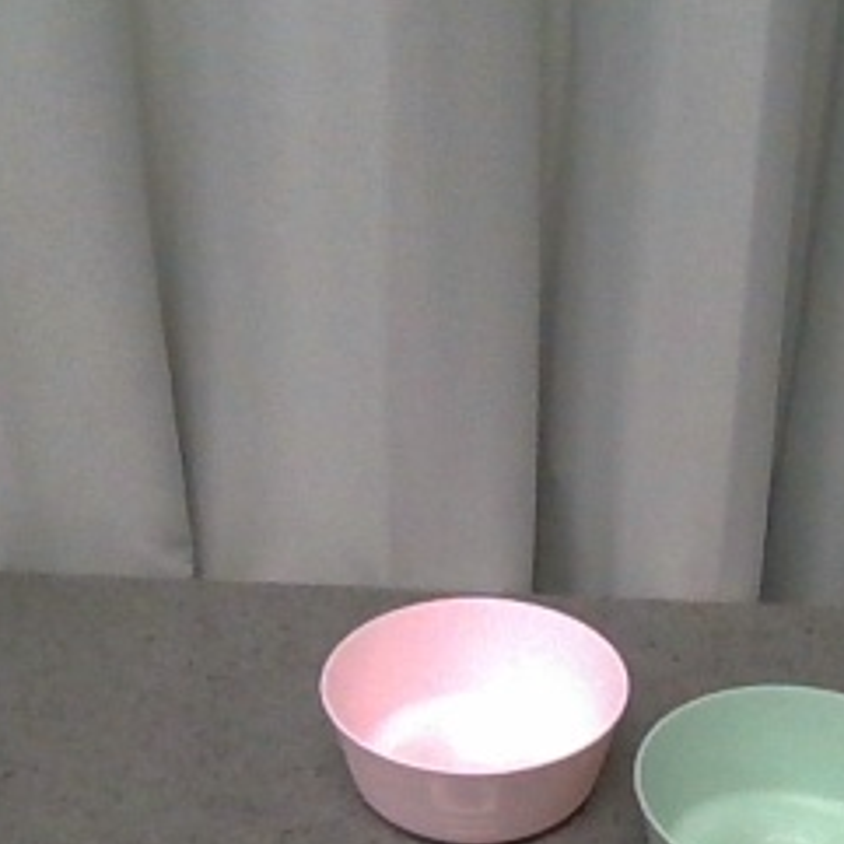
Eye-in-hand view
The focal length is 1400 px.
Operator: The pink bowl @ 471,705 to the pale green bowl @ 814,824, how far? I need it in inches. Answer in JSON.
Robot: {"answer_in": 6}
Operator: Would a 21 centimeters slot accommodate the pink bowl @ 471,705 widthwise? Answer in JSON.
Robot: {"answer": true}
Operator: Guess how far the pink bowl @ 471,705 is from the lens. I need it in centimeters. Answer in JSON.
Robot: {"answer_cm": 61}
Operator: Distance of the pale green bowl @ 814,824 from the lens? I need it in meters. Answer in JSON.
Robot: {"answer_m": 0.54}
